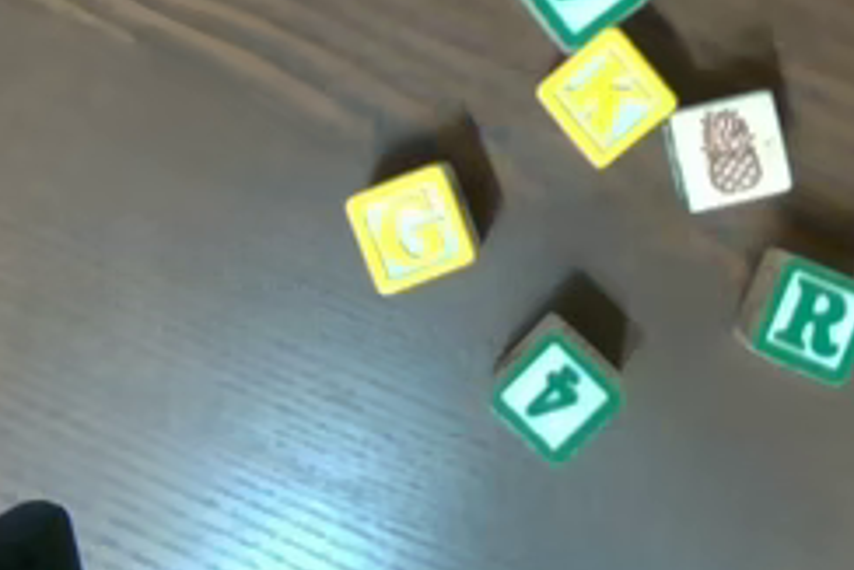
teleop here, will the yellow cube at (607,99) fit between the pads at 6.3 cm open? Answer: yes
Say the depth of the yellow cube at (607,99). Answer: 32.7 cm
